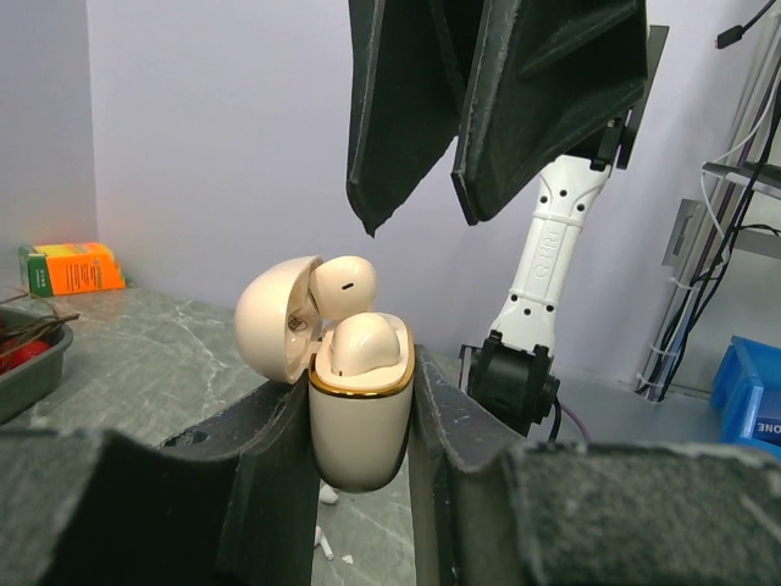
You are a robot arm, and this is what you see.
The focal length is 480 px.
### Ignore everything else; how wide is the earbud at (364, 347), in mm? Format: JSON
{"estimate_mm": 15}

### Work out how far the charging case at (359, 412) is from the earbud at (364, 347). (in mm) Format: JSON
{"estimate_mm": 13}

